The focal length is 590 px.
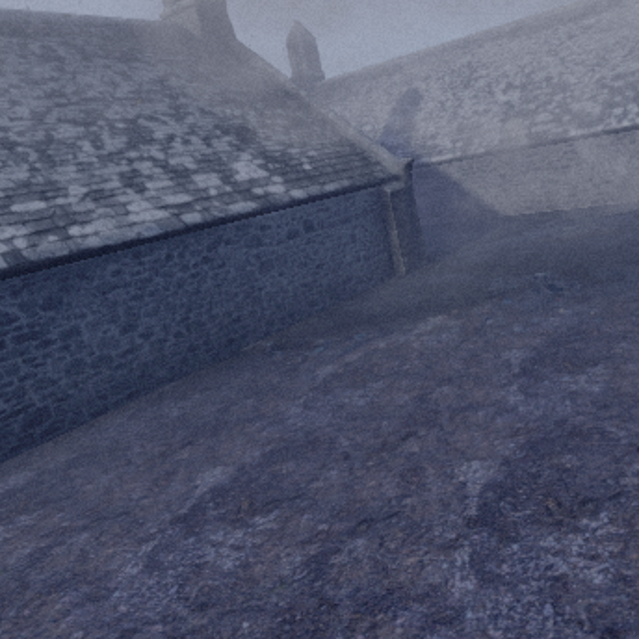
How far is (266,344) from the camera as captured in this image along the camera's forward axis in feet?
44.1

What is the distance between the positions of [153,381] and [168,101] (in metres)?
7.58

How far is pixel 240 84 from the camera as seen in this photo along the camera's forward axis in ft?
58.1

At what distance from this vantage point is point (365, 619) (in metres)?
5.00

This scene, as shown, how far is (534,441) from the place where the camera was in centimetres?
671

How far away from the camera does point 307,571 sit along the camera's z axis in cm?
576

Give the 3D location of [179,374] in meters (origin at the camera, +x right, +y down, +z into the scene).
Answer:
(-2.65, 0.96, 12.52)

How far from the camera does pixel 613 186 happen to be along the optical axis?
69.2 feet

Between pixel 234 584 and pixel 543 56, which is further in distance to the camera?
pixel 543 56

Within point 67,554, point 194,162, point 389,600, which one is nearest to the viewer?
point 389,600

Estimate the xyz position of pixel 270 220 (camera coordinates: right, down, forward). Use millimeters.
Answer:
(-1113, -2371, 14009)

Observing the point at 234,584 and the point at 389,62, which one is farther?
the point at 389,62

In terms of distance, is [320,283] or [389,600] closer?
[389,600]

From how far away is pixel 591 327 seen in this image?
9.52m

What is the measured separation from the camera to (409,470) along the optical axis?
6862mm

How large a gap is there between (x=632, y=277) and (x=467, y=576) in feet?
29.2

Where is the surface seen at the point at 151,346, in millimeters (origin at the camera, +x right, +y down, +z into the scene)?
(-3080, 400, 12083)

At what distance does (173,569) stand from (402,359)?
5.11 meters

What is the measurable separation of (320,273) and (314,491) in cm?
873

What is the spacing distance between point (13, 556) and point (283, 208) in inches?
340

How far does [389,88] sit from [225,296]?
899 inches

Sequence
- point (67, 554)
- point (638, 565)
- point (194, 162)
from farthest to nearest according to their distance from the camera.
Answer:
point (194, 162)
point (67, 554)
point (638, 565)

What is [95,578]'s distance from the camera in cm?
663
